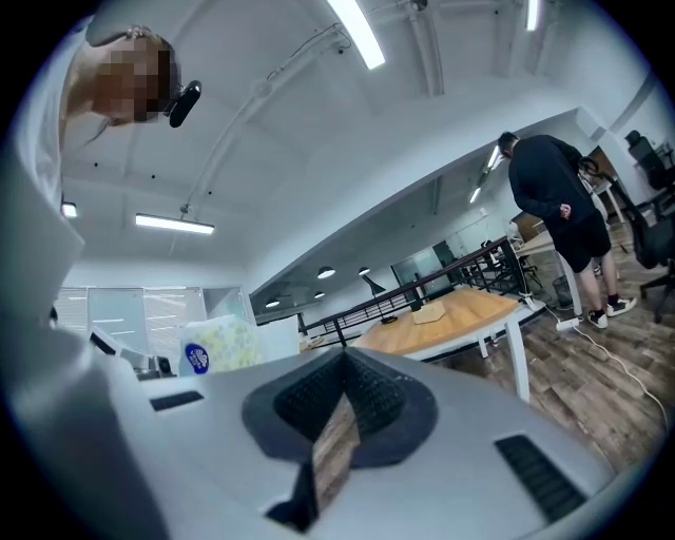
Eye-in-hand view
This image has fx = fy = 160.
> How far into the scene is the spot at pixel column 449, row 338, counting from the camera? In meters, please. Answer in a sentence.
In this image, the depth of the spot at pixel column 449, row 338 is roughly 0.58 m.
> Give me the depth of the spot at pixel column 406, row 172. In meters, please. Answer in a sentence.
The spot at pixel column 406, row 172 appears at a camera distance of 1.90 m.
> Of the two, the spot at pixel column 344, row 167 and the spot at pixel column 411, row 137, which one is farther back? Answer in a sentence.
Ranking the spot at pixel column 344, row 167 and the spot at pixel column 411, row 137 by depth, the farther comes out as the spot at pixel column 344, row 167.
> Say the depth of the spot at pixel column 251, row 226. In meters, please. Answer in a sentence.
The distance from the camera to the spot at pixel column 251, row 226 comes out to 3.56 m.
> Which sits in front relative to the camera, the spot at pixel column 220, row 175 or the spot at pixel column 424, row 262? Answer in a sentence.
In this photo, of the spot at pixel column 220, row 175 and the spot at pixel column 424, row 262, the one closer to the camera is the spot at pixel column 220, row 175.
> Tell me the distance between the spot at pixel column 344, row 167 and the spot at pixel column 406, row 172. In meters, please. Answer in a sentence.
The distance of the spot at pixel column 344, row 167 from the spot at pixel column 406, row 172 is about 1.05 m.
